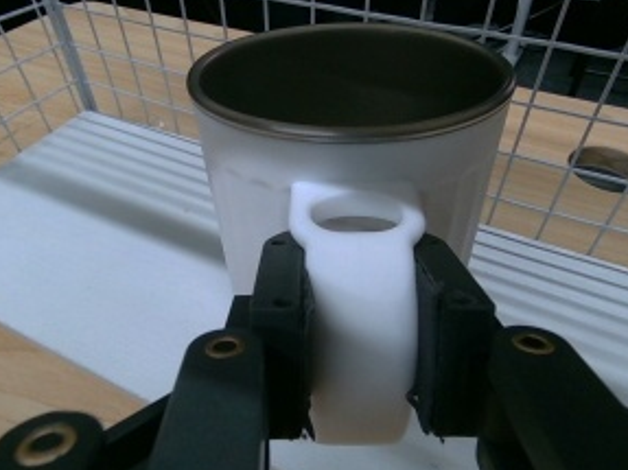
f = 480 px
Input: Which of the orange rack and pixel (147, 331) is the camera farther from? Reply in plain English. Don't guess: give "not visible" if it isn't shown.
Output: not visible
Input: Between pixel (294, 418) and the white handle near (357, 324), how far is it? Reply in plain English. Don't guess: give "not visible" if it isn't shown.
Output: Straight line: 0.7 inches.
